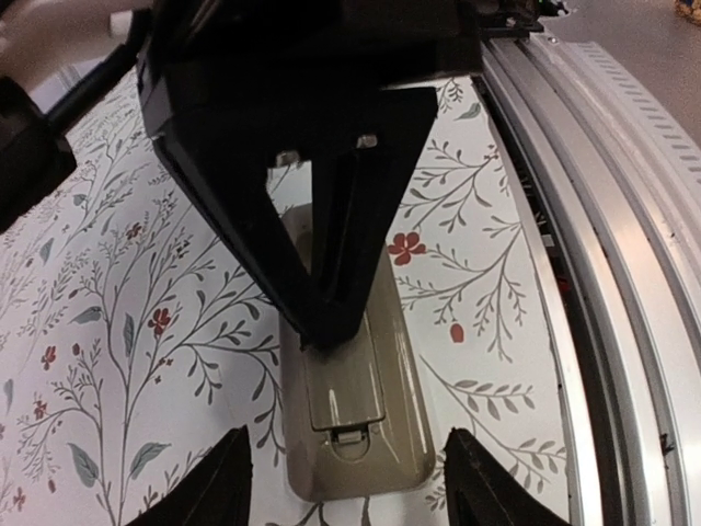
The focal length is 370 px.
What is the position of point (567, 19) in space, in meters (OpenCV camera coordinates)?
(0.244, -0.263, 0.305)

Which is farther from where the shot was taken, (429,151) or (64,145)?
(429,151)

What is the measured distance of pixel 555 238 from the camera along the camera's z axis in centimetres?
16.5

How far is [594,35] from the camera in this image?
0.904ft

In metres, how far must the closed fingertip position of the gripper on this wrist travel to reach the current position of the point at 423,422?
0.028

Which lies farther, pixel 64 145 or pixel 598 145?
pixel 598 145

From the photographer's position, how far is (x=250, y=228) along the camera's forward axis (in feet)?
0.259

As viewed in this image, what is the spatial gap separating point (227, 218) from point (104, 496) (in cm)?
15.5

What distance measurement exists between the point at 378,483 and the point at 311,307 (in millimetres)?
58

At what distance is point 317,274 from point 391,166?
0.044 meters

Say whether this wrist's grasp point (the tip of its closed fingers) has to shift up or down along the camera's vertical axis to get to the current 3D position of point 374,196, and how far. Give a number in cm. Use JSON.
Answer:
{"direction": "up", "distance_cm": 6.8}

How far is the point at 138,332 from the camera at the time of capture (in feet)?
0.579

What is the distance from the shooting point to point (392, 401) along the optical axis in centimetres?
11.1

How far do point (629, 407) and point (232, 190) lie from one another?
0.152 m

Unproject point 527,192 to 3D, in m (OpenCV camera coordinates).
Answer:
(0.099, -0.036, 0.187)

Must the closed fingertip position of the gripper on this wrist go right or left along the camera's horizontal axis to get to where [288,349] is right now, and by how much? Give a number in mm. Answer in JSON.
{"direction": "left", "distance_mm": 22}

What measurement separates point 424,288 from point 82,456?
188mm

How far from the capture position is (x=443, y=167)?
0.658ft

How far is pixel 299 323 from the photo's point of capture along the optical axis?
104mm

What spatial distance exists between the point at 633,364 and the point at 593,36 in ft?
1.102

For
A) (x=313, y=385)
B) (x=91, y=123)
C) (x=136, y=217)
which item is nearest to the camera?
(x=313, y=385)

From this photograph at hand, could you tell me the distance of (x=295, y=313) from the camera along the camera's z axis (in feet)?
0.330

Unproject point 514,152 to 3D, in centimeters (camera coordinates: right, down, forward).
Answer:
(10.3, -6.5, 20.9)

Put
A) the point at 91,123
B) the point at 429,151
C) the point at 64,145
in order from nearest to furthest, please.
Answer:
the point at 64,145 → the point at 429,151 → the point at 91,123

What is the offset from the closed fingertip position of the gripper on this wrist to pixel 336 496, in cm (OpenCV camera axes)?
(-0.4, 2.3, 0.7)

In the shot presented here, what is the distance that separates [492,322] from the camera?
141 millimetres

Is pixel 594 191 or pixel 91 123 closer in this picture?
pixel 594 191
